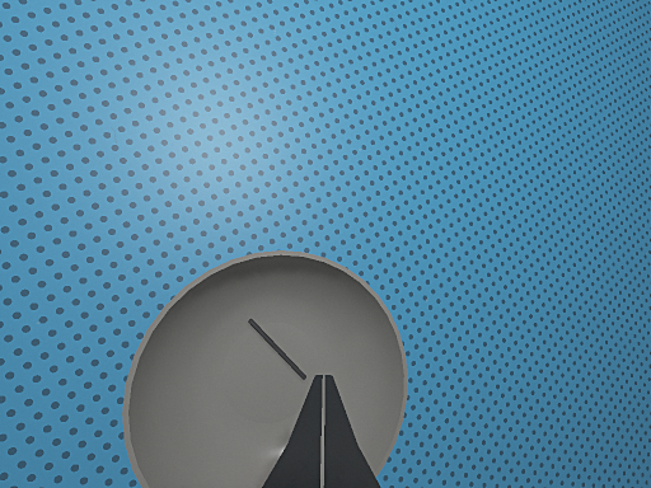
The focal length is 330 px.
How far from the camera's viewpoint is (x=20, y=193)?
0.22m

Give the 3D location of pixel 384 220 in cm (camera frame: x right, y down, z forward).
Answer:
(5.2, -2.1, 29.2)

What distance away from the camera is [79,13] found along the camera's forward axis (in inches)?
9.22

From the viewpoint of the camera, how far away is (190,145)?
249 mm

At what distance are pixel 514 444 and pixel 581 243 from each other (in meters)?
0.22

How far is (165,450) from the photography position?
20.3 cm

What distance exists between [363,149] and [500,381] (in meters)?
0.25

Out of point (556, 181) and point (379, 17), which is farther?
point (556, 181)

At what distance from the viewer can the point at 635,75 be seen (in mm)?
410

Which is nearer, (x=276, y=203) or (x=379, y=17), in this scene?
(x=276, y=203)

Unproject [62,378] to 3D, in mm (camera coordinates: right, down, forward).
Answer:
(-168, 86, 214)

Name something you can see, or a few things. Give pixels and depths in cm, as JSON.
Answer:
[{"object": "bowl", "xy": [242, 389], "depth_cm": 24.2}]

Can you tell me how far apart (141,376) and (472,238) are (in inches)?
11.31

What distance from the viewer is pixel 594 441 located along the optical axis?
34.3 centimetres

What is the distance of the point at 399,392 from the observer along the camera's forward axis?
23.5 cm

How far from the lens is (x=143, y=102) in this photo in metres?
0.24

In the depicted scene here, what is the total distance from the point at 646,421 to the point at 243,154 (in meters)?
0.50

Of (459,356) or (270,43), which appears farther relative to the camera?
(459,356)
